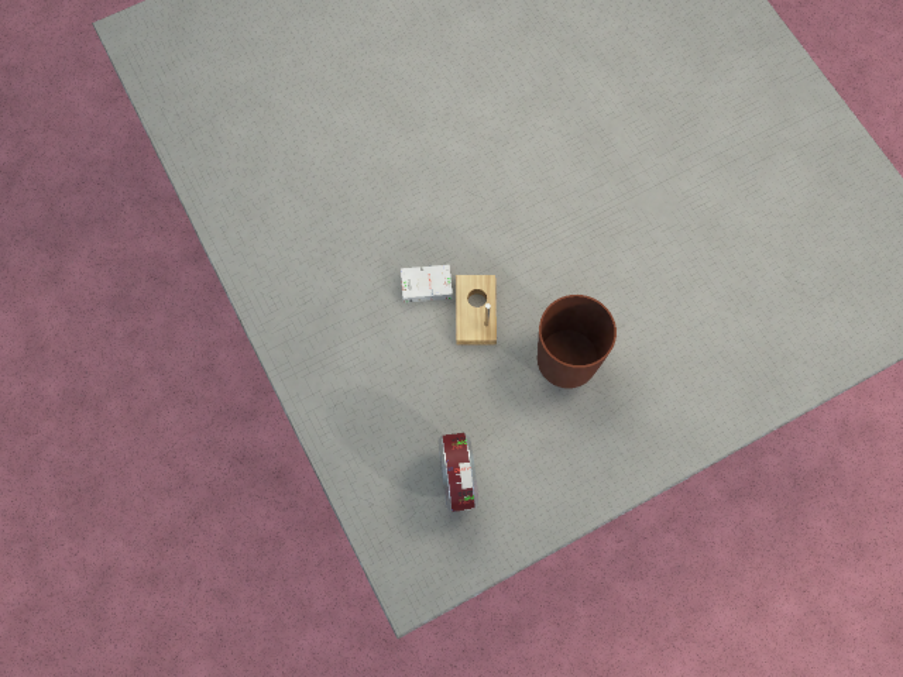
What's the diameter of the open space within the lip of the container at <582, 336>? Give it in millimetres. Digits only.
80
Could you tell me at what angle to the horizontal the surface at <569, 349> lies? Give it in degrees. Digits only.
0
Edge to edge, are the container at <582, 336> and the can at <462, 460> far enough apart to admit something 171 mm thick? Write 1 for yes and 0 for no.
0
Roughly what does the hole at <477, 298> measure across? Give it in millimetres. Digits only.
24
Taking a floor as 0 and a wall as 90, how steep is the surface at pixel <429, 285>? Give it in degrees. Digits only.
0
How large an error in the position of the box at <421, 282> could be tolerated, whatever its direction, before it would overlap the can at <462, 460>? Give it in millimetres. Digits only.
180
